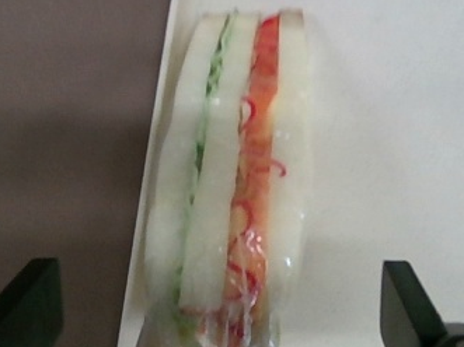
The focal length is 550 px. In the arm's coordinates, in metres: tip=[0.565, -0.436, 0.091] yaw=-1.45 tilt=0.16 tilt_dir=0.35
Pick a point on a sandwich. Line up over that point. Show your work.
Sandwich: at (234, 200)
Spot straight below the gripper: (225, 267)
Error right in the picture ≈ 0.002 m
Error up in the picture ≈ 0.018 m
Picture right, in the arm's axes = (cos(yaw), sin(yaw)) = (cos(-1.45), sin(-1.45)) = (0.121, -0.993)
Picture up, in the arm's axes = (-sin(yaw), cos(yaw)) = (0.993, 0.121)
Move = error right * picture right + error up * picture up = 0.002 * (0.121, -0.993) + 0.018 * (0.993, 0.121) = (0.018, 0.000) m
Goal = tip + move = (0.565, -0.436) + (0.018, 0.000) = (0.583, -0.436) m
Length of the move = sqrt(0.018^2 + 0.000^2) = 0.018 m
Lined up before moving (within 0.02 m)? 0.018 < 0.02, so yes
